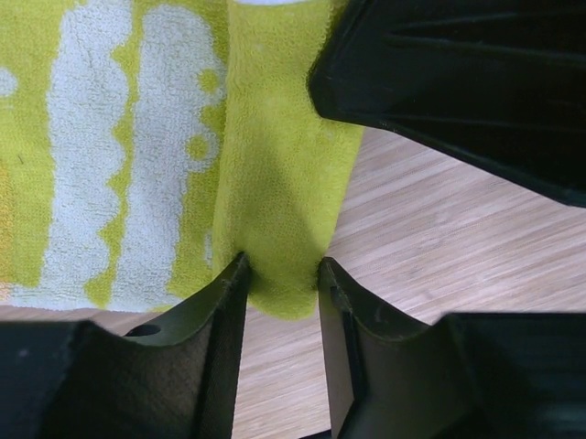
Looking down the gripper's axis, the fingertips are behind the towel at pixel (x=168, y=150) by 0.019 m.
The side offset from the fingertips to the towel at pixel (x=168, y=150) works out to 0.041 m left.
